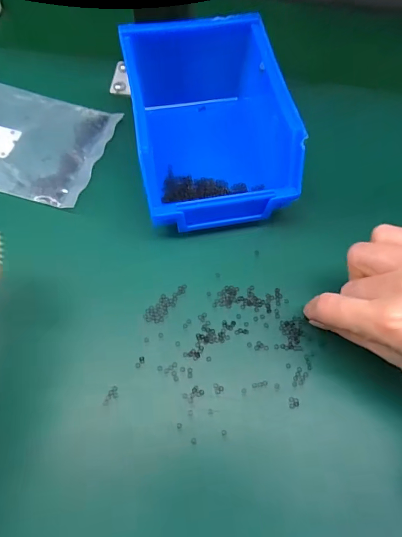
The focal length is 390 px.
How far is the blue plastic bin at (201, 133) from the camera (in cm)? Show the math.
Endpoints: (204, 18), (236, 224)
Real size ~ 15.5 cm
Apparent size = sqrt((236 - 204)**2 + (224 - 18)**2) = 208 px
Distance = focal length * real size / apparent size = 390 * 15.5 / 208 = 29.1 cm
